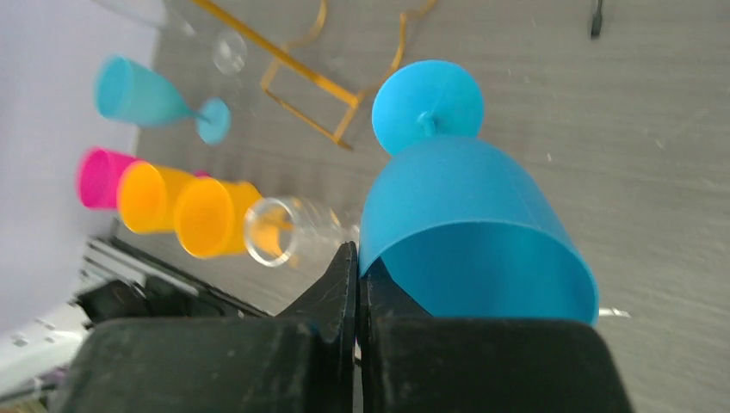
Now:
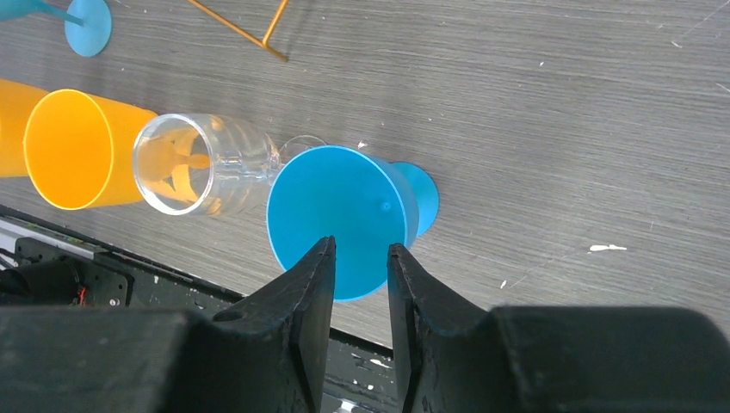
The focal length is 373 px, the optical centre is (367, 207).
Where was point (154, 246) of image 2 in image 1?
[242, 288]
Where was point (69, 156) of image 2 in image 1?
[200, 219]
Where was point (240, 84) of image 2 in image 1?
[316, 167]
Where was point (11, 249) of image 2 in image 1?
[142, 284]
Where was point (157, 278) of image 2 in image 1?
[242, 314]
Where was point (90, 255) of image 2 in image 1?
[195, 292]
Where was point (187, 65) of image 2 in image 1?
[279, 152]
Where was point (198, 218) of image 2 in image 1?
[277, 268]
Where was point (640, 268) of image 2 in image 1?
[644, 333]
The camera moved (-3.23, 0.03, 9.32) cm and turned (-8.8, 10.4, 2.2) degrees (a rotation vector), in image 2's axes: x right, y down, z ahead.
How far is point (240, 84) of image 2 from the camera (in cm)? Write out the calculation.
Same point in image 1: (316, 167)
Lens distortion: small
Without the rotation = (316, 167) rotated by (8.8, -10.4, -2.2) degrees = (239, 108)
Shift in y = 108 − 84 = 24 px
Pixels from centre = 108 − 207 = -99 px
Depth = (focal length × move down − pixels from centre × move ahead) ÷ shift = (373 × 0.03 − (-99) × 9.32) ÷ 24 = (11.19 − (-922.68)) ÷ 24 = 933.87 ÷ 24 = 38.9 cm
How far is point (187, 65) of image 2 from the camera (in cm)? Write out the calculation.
Same point in image 1: (279, 152)
Lens distortion: small
Without the rotation = (279, 152) rotated by (8.8, -10.4, -2.2) degrees = (195, 91)
Shift in y = 91 − 65 = 26 px
Pixels from centre = 91 − 207 = -116 px
Depth = (focal length × move down − pixels from centre × move ahead) ÷ shift = (373 × 0.03 − (-116) × 9.32) ÷ 26 = (11.19 − (-1081.12)) ÷ 26 = 1092.31 ÷ 26 = 42.0 cm
